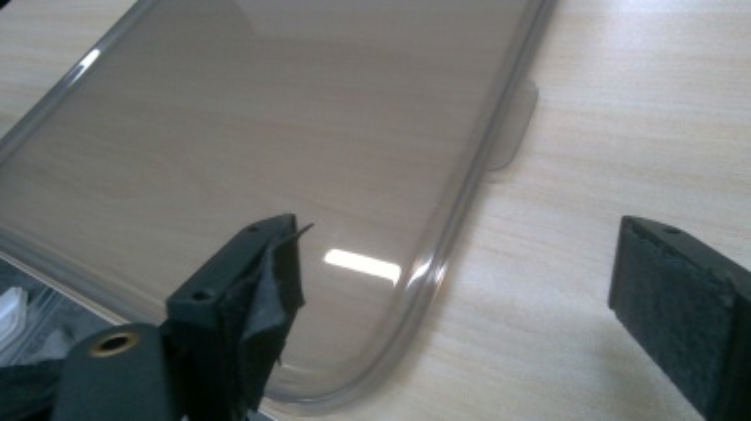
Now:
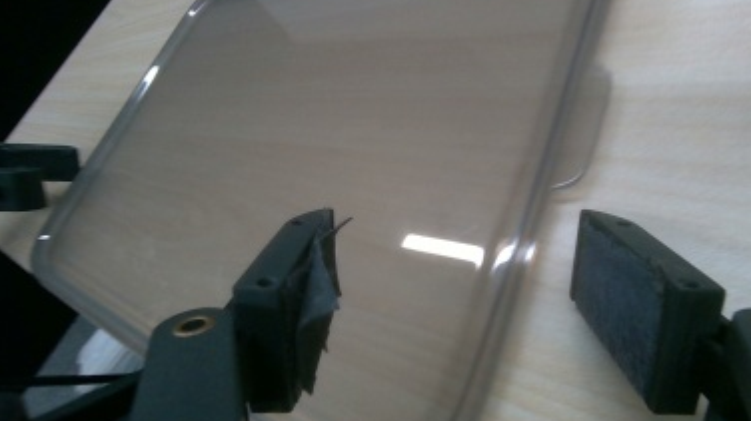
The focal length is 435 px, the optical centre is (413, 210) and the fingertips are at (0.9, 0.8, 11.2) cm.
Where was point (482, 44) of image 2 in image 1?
[436, 54]
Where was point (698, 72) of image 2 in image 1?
[601, 96]
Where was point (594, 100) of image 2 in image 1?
[524, 107]
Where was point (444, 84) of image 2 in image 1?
[398, 83]
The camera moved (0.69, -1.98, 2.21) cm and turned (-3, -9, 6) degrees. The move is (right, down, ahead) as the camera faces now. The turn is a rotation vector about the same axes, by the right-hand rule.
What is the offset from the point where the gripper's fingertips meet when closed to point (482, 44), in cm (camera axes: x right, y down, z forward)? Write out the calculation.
Match in image 1: (436, 54)
Lens distortion: small
Without the rotation = (436, 54) rotated by (3, 9, -6) degrees = (488, 19)
Disparity in y = 19 - 44 = -25 px
Pixels from centre = 19 - 210 = -191 px
Depth = (focal length · move down - pixels from centre · move ahead) / disparity = (435 · (-1.98) - (-191) · 2.21) / (-25) = (-861.3 - (-422.11)) / (-25) = -439.19 / (-25) = 17.6 cm
Right of the camera = (x - centre x) · depth / focal length = (482 - 413) · 17.6 / 435 = 2.8 cm
Down from the camera = (y - centre y) · depth / focal length = (44 - 210) · 17.6 / 435 = -6.7 cm
Offset = (right, down, depth) - fingertips = (2.8, -6.7, 17.6) - (0.9, 0.8, 11.2) = (1.9, -7.5, 6.4) cm
Between the fingers? no
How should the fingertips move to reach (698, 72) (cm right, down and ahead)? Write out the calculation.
Match in image 1: (601, 96)
Lens distortion: small
Without the rotation = (601, 96) rotated by (3, 9, -6) degrees = (677, 35)
Disparity in y = 35 - 72 = -37 px
Pixels from centre = 35 - 210 = -175 px
Depth = (focal length · move down - pixels from centre · move ahead) / disparity = (435 · (-1.98) - (-175) · 2.21) / (-37) = (-861.3 - (-386.75)) / (-37) = -474.55 / (-37) = 12.8 cm
Right of the camera = (x - centre x) · depth / focal length = (698 - 413) · 12.8 / 435 = 8.4 cm
Down from the camera = (y - centre y) · depth / focal length = (72 - 210) · 12.8 / 435 = -4.1 cm
Offset = (right, down, depth) - fingertips = (8.4, -4.1, 12.8) - (0.9, 0.8, 11.2) = (7.5, -4.9, 1.6) cm
Between the fingers? no
